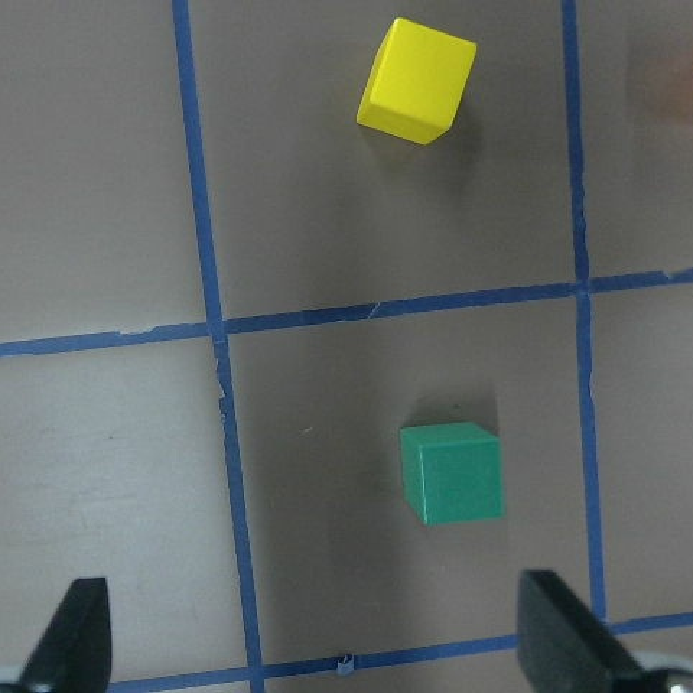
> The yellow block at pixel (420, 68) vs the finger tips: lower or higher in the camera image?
In the camera image, the yellow block at pixel (420, 68) appears higher than the finger tips.
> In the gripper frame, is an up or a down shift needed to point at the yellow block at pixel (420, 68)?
Move the gripper up.
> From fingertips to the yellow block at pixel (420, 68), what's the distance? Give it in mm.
314 millimetres from the fingertips.
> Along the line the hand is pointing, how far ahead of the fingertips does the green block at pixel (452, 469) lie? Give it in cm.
Looks like 23.4 centimetres.
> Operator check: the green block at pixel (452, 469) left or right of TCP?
That's right.
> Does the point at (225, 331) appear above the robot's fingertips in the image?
Yes.
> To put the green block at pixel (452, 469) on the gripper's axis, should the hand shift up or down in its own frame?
It's down in the gripper's frame.
